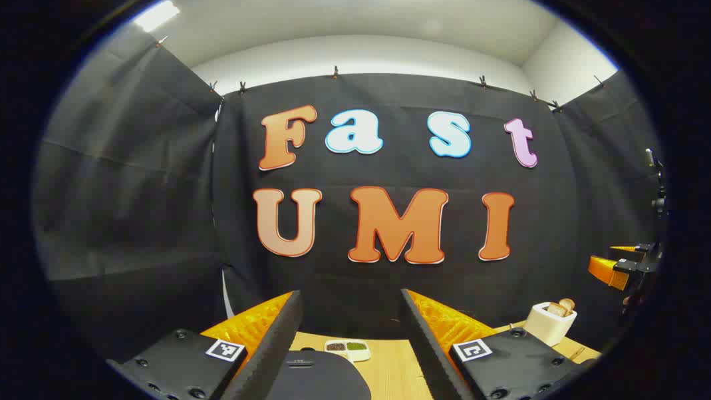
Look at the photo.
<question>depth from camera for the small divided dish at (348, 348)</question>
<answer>0.534 m</answer>
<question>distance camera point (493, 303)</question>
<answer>0.556 m</answer>
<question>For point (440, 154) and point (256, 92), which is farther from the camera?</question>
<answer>point (256, 92)</answer>
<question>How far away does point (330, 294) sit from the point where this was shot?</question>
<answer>0.717 m</answer>
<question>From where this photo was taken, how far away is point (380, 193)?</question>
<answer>0.733 m</answer>
